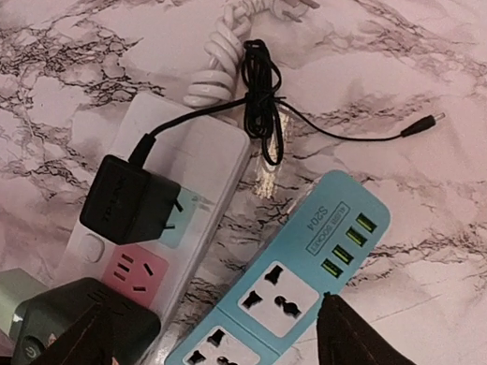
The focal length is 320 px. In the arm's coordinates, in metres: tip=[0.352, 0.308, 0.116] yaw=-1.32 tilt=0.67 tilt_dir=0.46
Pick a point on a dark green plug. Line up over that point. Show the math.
Dark green plug: pixel (76, 295)
Spot straight below the gripper: (234, 277)
Offset right in the image ≈ -0.076 m
Offset up in the image ≈ -0.007 m
Image right, in the arm's axes = (cos(yaw), sin(yaw)) = (cos(-1.32), sin(-1.32)) = (0.248, -0.969)
Image up, in the arm's axes = (-sin(yaw), cos(yaw)) = (0.969, 0.248)
Move = offset right * image right + offset up * image up = -0.076 * (0.248, -0.969) + (-0.007) * (0.969, 0.248) = (-0.026, 0.072) m
New position = tip + move = (0.352, 0.308) + (-0.026, 0.072) = (0.326, 0.380) m
Distance to move = sqrt((-0.026)^2 + 0.072^2) = 0.077 m
Already lined up (within 0.02 m)? 0.077 >= 0.02, so no
